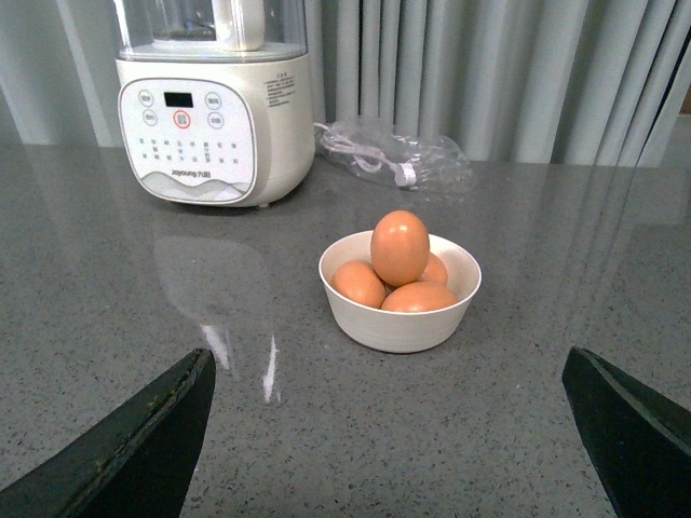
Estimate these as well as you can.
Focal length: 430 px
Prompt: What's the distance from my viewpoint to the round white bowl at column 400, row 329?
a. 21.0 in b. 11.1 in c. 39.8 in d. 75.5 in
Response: b.

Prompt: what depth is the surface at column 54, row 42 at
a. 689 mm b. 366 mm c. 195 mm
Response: a.

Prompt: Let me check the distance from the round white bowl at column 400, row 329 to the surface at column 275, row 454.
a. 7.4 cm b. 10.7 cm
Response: b.

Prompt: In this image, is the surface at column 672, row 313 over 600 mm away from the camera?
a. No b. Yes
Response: a.

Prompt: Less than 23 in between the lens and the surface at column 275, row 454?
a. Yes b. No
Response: a.

